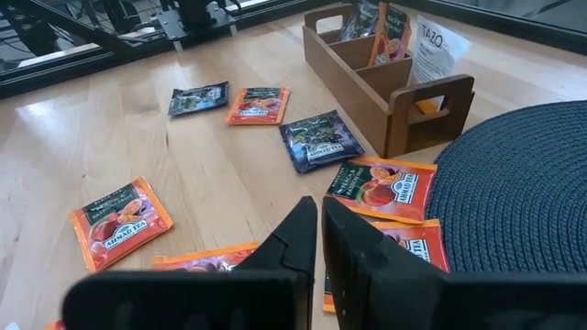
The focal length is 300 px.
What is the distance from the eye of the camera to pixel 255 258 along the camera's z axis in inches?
2.49

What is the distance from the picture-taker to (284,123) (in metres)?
0.329

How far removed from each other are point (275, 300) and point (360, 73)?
293 mm

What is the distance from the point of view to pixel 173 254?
221 millimetres

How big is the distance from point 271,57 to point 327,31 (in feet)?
0.310

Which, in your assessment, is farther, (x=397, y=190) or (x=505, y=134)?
(x=505, y=134)

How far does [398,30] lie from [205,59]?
316 millimetres

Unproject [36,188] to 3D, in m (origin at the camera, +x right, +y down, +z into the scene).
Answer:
(-0.258, 0.025, 0.298)

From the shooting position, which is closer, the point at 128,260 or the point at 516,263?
the point at 516,263

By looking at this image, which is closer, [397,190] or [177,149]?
[397,190]

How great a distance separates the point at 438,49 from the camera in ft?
0.828

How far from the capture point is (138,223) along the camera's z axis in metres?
0.241

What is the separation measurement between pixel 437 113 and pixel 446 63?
41 millimetres

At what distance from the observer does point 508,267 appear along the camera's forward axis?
18.1 cm

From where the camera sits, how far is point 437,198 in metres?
0.225

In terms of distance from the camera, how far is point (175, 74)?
462 millimetres

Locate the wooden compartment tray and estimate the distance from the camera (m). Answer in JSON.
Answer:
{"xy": [385, 68], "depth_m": 0.303}

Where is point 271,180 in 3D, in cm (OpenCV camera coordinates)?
(-1.8, 1.5, 26.6)
